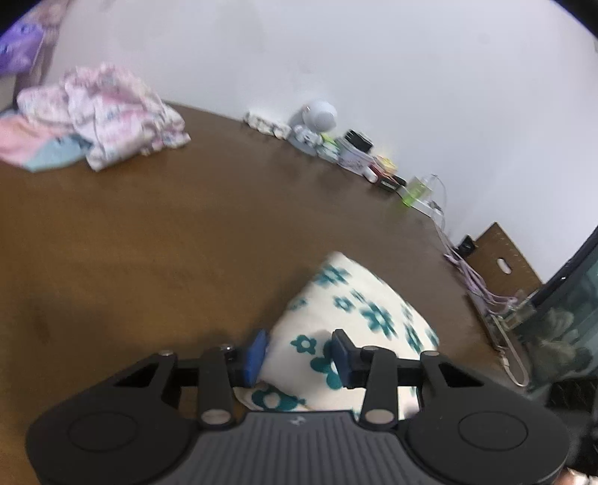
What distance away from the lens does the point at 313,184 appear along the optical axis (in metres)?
0.500

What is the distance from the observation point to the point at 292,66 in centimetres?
50.5

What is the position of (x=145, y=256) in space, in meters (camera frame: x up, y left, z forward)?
(0.011, 0.125, 0.204)

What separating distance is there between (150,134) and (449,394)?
1.206ft

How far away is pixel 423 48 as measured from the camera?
526 millimetres

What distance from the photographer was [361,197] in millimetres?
603

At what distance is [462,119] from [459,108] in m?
0.056

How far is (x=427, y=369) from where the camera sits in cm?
8.1

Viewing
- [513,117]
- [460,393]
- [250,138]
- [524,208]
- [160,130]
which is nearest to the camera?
[460,393]

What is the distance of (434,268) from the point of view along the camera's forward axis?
0.566m

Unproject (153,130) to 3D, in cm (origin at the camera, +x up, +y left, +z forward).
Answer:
(17.4, 18.0, 27.9)

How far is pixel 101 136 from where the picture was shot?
0.216 metres

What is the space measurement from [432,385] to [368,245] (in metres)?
0.386

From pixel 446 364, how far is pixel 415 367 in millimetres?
12

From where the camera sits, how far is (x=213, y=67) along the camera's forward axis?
44.7cm

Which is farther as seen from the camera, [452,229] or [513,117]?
[452,229]

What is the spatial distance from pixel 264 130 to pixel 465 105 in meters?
0.733

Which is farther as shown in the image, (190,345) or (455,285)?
(455,285)

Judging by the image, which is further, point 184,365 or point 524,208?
point 524,208

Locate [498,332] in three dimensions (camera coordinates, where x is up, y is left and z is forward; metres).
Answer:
(-0.156, -0.500, 0.550)

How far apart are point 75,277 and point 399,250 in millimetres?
501

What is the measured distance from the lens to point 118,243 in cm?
19.5

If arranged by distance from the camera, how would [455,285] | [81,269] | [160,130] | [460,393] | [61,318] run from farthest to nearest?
[455,285], [160,130], [81,269], [61,318], [460,393]
